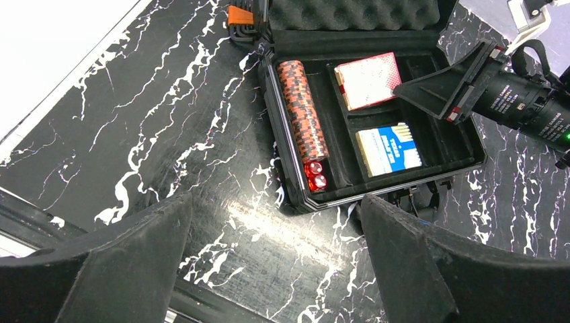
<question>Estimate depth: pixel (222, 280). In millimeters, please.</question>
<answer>It's about 329 mm away.</answer>
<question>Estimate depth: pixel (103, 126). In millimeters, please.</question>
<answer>It's about 334 mm away.</answer>
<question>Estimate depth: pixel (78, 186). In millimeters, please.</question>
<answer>It's about 310 mm away.</answer>
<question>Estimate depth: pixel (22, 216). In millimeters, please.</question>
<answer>It's about 289 mm away.</answer>
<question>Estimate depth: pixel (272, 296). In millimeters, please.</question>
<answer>It's about 341 mm away.</answer>
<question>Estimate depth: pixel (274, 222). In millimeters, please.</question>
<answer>It's about 365 mm away.</answer>
